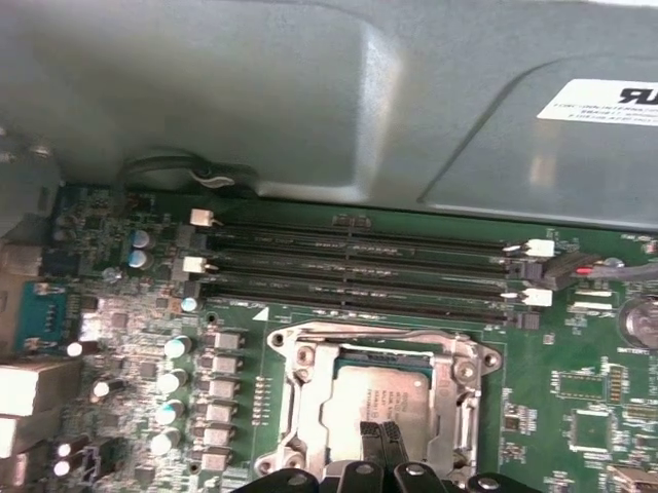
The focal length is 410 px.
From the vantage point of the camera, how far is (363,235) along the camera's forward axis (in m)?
0.18

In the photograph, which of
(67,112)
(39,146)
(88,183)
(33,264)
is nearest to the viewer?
(67,112)

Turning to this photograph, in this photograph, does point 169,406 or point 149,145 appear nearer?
point 149,145

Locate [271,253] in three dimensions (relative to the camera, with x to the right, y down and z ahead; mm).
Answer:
(-26, 1, 185)

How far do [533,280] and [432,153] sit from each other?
0.263 ft

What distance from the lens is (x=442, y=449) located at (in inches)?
6.60

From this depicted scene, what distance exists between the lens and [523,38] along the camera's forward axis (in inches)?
2.45

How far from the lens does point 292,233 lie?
0.611 feet

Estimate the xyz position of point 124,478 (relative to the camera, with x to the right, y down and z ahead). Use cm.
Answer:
(-9.1, 10.1, 17.9)

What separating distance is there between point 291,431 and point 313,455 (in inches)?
0.52

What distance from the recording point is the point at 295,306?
0.601 feet

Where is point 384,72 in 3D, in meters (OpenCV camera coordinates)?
(0.011, -0.035, 0.080)

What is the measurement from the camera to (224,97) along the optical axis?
4.06 inches

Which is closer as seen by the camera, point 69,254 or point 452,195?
point 452,195

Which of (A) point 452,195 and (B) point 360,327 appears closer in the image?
(A) point 452,195

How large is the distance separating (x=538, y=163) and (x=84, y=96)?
0.13 m

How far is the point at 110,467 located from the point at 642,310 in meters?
0.24

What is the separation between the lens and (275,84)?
0.309 feet

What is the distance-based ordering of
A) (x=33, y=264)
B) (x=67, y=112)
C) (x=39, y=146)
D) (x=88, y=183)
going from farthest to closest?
(x=88, y=183)
(x=33, y=264)
(x=39, y=146)
(x=67, y=112)

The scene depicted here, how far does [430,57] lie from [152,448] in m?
0.19

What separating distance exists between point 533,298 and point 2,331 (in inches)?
8.66

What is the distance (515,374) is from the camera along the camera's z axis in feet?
0.58

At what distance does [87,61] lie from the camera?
9.0 centimetres
